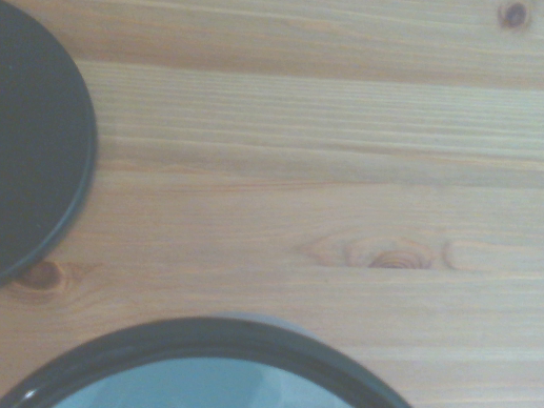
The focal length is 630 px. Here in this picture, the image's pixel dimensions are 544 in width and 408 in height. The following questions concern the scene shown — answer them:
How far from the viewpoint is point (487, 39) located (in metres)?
0.38

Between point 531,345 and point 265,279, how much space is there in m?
0.15

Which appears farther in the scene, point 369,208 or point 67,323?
point 369,208

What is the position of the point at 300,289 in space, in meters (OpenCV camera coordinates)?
(0.015, 0.044, 0.327)

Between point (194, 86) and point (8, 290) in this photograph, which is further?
point (194, 86)

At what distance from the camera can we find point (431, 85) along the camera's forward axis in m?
0.37

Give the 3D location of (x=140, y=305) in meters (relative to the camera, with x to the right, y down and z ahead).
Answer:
(-0.064, 0.050, 0.311)

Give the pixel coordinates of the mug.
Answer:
(208, 400)

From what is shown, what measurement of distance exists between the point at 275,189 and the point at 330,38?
0.318ft

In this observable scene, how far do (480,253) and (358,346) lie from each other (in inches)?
3.39

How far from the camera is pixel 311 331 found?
321 millimetres

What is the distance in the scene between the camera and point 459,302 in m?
0.34

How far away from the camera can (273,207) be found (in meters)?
0.34

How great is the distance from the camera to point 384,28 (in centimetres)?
37.2

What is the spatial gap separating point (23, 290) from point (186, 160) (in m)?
0.10

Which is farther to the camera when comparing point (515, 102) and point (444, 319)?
point (515, 102)

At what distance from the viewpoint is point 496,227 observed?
13.94 inches

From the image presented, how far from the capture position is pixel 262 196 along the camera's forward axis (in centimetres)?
33.5
